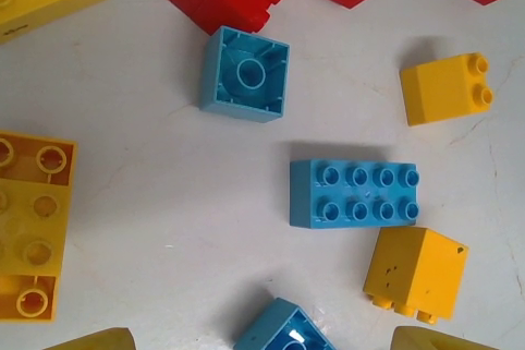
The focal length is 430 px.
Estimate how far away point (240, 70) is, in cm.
17.9
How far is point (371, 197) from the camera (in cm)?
20.6
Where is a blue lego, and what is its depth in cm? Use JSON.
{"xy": [282, 346], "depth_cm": 18.1}
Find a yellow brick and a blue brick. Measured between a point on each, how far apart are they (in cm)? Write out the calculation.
Yellow brick: at (442, 89), depth ≈ 22.5 cm
Blue brick: at (333, 193), depth ≈ 19.7 cm
Offset across the image ≈ 8.3 cm
Depth offset = 22.5 − 19.7 = 2.8 cm
Straight-line distance = √(offset across the image² + depth offset²) = √(8.3² + 2.8²) = 8.8 cm
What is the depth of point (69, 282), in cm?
16.7
